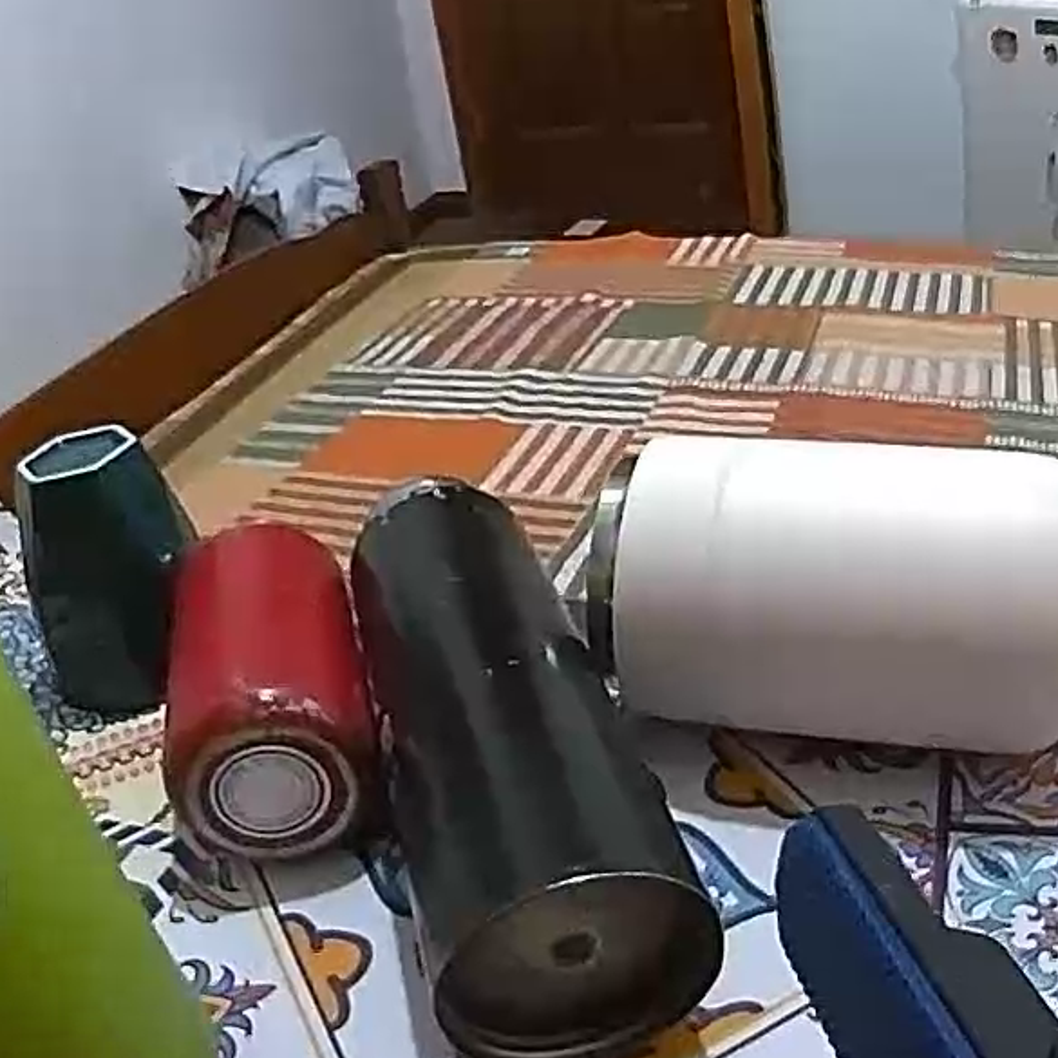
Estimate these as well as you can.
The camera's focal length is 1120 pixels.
Input: How much jaw opening does the red cup located at [270, 722] require? Report lengths in centimeters.
Output: 5.5 centimeters
Input: Quick one: depth of the red cup located at [270, 722]? Report lengths in centimeters.
Output: 28.5 centimeters
